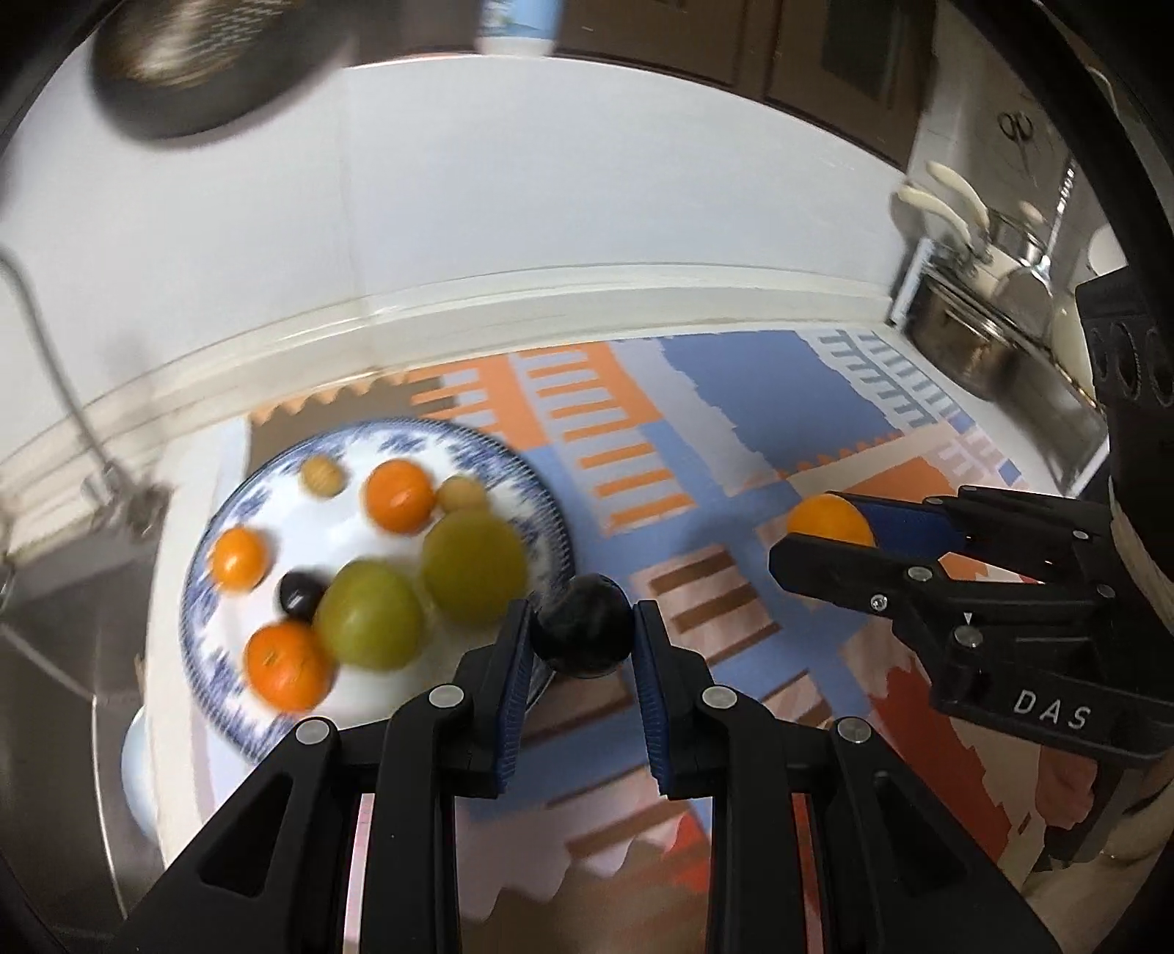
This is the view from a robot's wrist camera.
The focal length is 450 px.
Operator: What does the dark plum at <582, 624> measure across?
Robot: 1.1 inches.
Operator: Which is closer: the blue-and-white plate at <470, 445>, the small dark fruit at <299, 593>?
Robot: The small dark fruit.
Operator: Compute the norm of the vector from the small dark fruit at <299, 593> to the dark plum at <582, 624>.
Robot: 5.5 inches.
